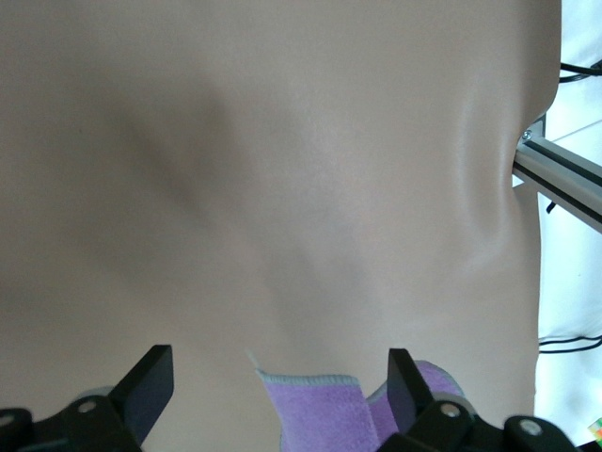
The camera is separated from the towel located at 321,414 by 0.190 m.
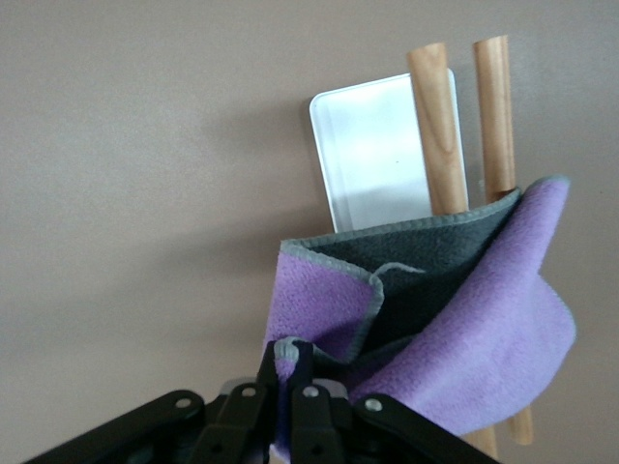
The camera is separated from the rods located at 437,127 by 0.152 m.
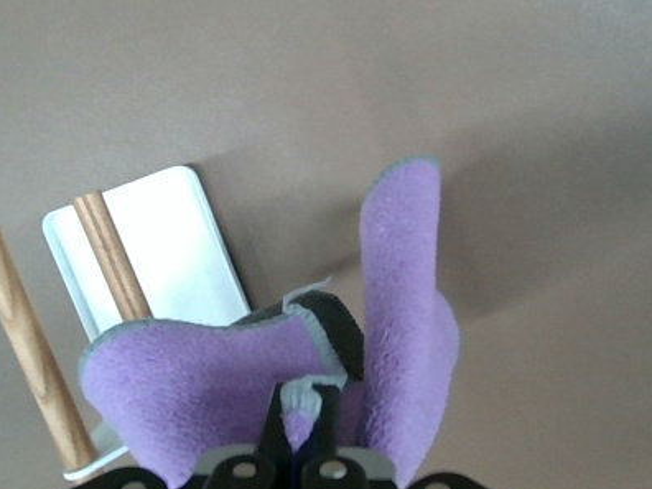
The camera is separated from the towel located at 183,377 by 0.176 m.
